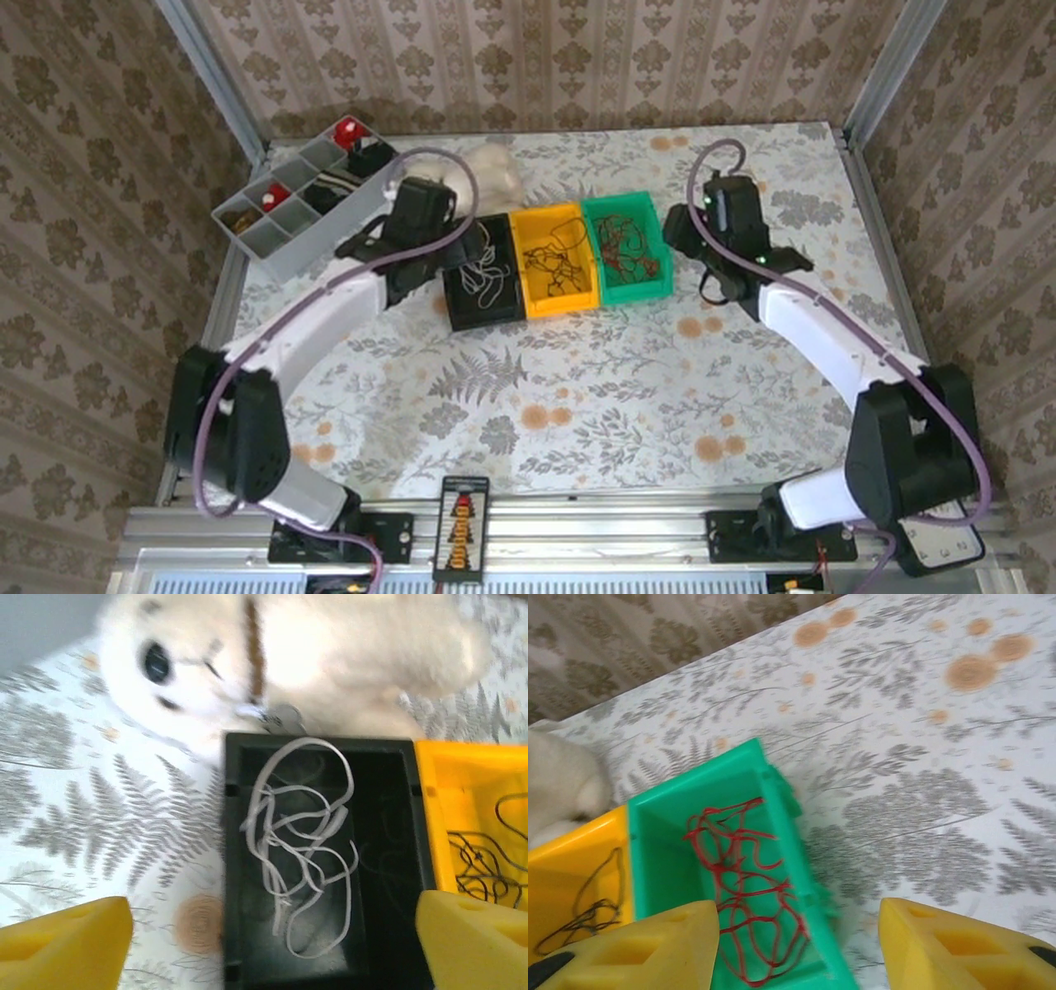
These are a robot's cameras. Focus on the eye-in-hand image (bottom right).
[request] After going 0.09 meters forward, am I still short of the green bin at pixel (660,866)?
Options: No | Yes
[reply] Yes
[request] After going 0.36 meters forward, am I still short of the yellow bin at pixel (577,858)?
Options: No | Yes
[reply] No
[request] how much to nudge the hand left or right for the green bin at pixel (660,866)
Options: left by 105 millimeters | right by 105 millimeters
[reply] left by 105 millimeters
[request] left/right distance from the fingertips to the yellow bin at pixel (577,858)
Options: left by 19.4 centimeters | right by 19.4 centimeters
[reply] left by 19.4 centimeters
